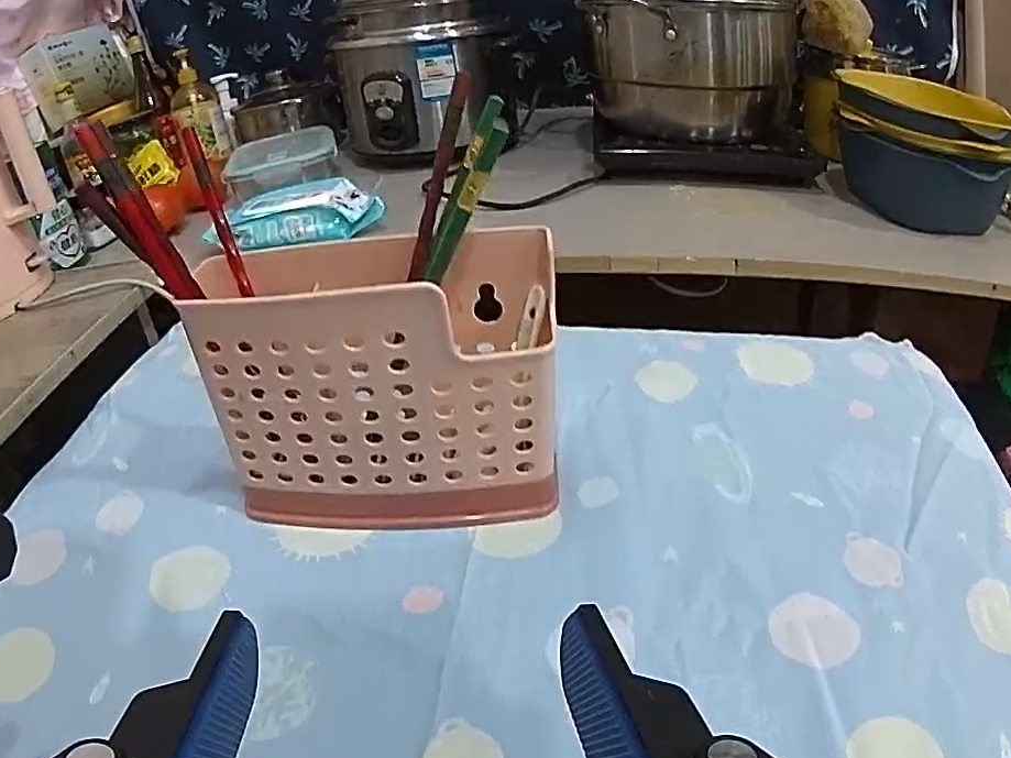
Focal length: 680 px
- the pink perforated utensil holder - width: 17.8cm
